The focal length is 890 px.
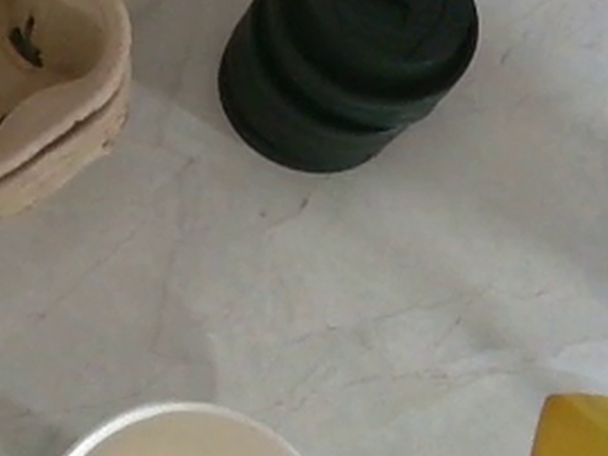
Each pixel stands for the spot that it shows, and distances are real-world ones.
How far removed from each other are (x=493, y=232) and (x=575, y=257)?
3.9 centimetres

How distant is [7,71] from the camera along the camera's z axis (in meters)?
0.351

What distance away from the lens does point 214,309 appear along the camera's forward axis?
386 mm

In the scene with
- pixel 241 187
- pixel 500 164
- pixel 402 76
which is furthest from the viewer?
pixel 500 164

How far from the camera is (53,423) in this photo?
1.160ft

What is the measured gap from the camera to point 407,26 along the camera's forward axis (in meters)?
0.357

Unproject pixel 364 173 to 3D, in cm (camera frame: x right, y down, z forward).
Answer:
(2.7, -2.6, 42.6)

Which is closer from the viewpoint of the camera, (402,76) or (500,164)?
(402,76)

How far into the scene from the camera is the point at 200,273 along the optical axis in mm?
389

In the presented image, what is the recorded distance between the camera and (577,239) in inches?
17.34

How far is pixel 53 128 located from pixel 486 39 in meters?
0.253

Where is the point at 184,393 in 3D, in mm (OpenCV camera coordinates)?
(-49, 67, 371)

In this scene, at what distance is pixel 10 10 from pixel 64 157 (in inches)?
3.02

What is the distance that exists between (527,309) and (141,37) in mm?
216

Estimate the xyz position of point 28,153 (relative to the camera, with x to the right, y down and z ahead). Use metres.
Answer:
(-0.096, -0.026, 0.302)

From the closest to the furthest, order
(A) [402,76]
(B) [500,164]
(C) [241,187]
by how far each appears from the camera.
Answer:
1. (A) [402,76]
2. (C) [241,187]
3. (B) [500,164]

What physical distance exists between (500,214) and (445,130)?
0.047 metres

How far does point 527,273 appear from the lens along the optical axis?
1.404 feet

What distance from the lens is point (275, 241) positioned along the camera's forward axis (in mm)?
403

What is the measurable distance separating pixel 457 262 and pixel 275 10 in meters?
0.143

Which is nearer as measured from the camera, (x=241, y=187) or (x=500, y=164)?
(x=241, y=187)

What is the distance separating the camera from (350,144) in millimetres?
388
